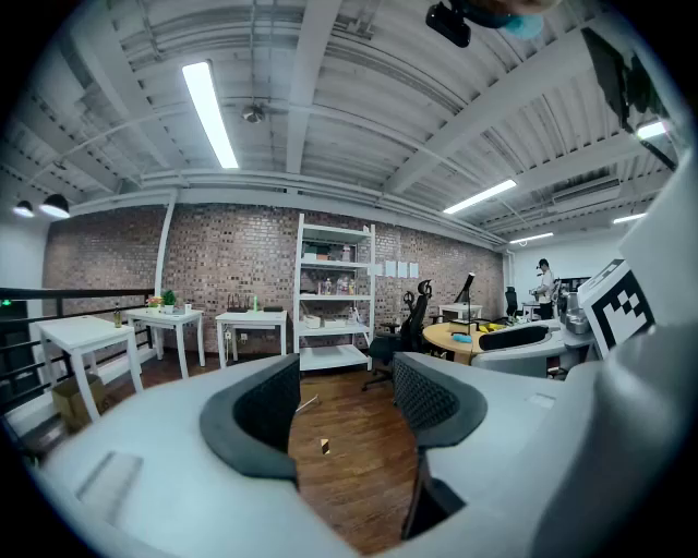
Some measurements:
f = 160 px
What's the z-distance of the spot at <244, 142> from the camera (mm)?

approximately 1606 millimeters

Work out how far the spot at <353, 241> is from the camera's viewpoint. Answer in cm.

approximately 253.1 centimeters

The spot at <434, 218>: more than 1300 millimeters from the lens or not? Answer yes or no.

yes

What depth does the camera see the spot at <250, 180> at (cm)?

approximately 192.5 centimeters

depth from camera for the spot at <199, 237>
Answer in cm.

approximately 193.5 centimeters

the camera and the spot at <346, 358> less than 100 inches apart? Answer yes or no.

yes

